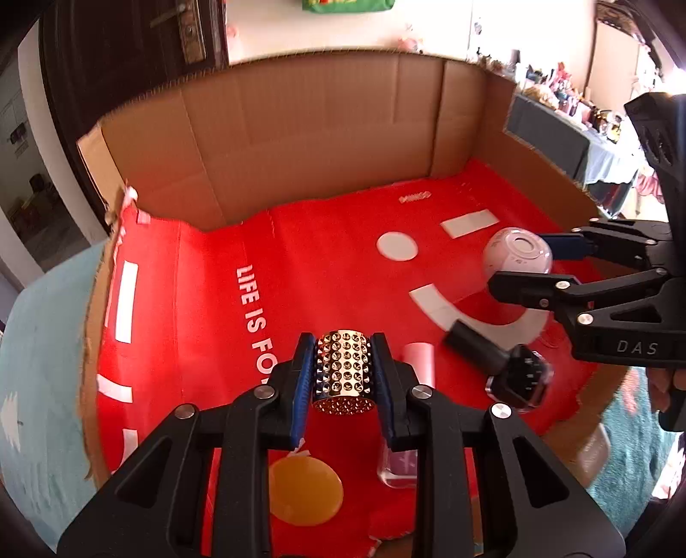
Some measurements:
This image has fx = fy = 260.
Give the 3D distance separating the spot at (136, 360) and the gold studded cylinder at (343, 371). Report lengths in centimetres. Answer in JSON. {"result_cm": 11.7}
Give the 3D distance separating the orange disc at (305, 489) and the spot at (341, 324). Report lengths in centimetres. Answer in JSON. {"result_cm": 9.8}
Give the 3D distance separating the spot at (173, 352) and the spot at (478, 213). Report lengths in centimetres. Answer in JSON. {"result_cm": 28.0}
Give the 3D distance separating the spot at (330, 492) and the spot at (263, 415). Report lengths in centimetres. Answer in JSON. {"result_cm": 6.3}
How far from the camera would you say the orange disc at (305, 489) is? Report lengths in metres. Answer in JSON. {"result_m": 0.088}
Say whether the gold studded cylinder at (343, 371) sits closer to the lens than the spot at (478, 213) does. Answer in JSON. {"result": true}
